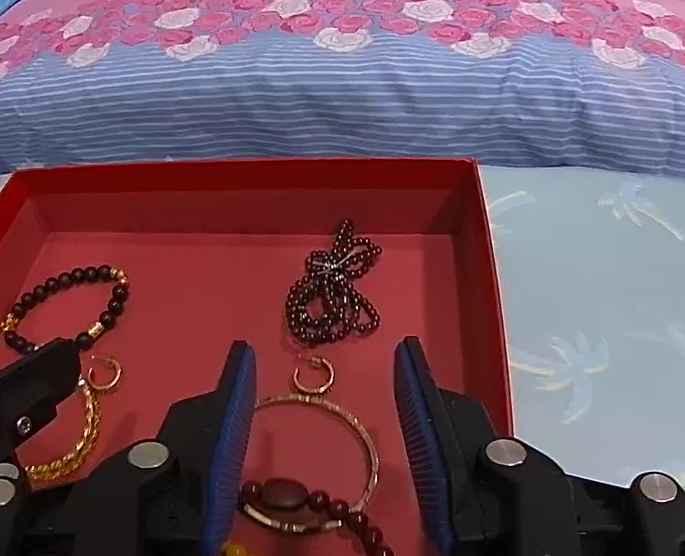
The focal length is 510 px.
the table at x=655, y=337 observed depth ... 20 cm
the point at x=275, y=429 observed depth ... 20 cm
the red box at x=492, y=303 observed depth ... 17 cm
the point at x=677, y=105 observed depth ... 27 cm
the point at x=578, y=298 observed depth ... 22 cm
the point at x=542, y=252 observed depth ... 24 cm
